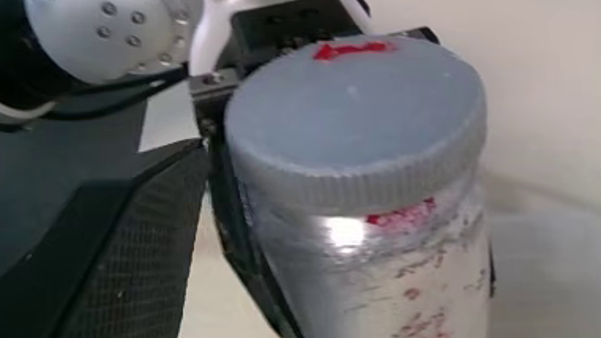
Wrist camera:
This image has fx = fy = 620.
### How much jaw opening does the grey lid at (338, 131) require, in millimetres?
47

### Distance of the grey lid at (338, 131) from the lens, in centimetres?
10.9

